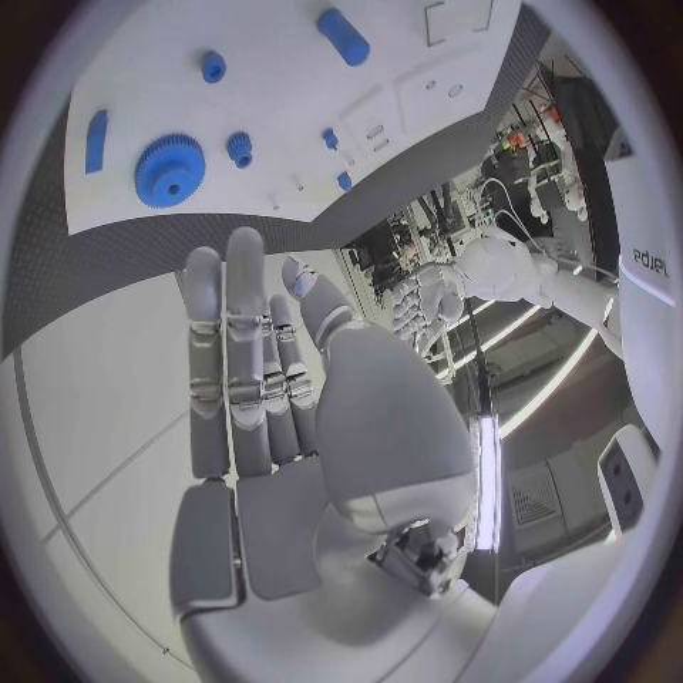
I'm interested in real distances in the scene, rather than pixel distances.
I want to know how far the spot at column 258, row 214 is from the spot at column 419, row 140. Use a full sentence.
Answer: The vector from the spot at column 258, row 214 to the spot at column 419, row 140 has a length of 29.6 centimetres.
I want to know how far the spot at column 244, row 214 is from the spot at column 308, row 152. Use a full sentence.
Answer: The vector from the spot at column 244, row 214 to the spot at column 308, row 152 has a length of 12.1 centimetres.
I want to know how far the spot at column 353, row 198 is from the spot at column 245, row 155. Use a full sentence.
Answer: The vector from the spot at column 353, row 198 to the spot at column 245, row 155 has a length of 32.8 centimetres.
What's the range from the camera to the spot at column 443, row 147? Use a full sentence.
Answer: From the viewpoint of this photo, the spot at column 443, row 147 is 29.5 centimetres away.
